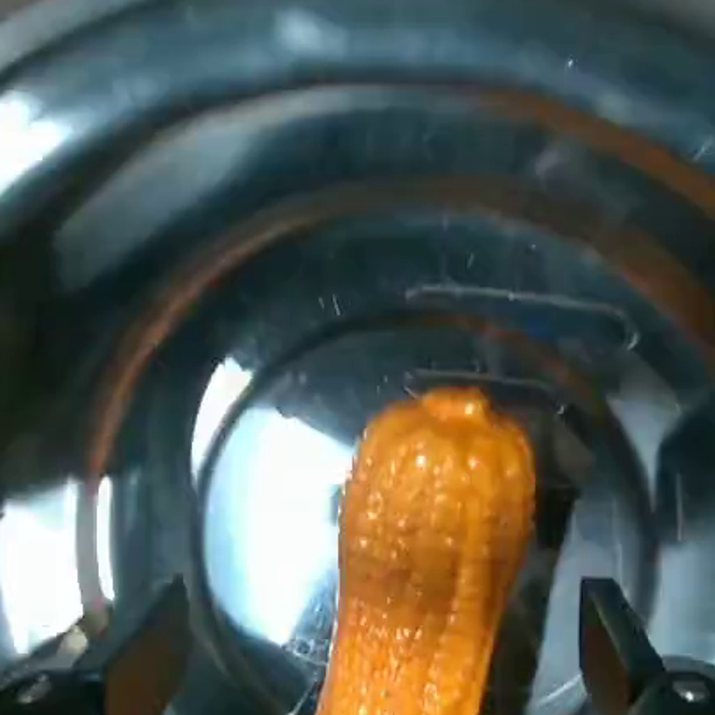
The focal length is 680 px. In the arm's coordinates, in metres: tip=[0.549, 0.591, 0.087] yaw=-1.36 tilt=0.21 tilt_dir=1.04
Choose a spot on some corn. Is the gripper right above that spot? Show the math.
Corn: pixel (430, 518)
Where the gripper would land: (388, 584)
Gap right in the picture ≈ 0.009 m
Gap up in the picture ≈ 0.015 m
Picture right, in the arm's axes = (cos(yaw), sin(yaw)) = (cos(-1.36), sin(-1.36)) = (0.209, -0.978)
Picture up, in the arm's axes = (-sin(yaw), cos(yaw)) = (0.978, 0.209)
Move = gap right * picture right + gap up * picture up = 0.009 * (0.209, -0.978) + 0.015 * (0.978, 0.209) = (0.017, -0.006) m
Target = tip + move = (0.549, 0.591) + (0.017, -0.006) = (0.566, 0.585) m
Distance to move = sqrt(0.017^2 + (-0.006)^2) = 0.018 m
Lined up (within 0.02 m)? 0.018 < 0.02, so yes
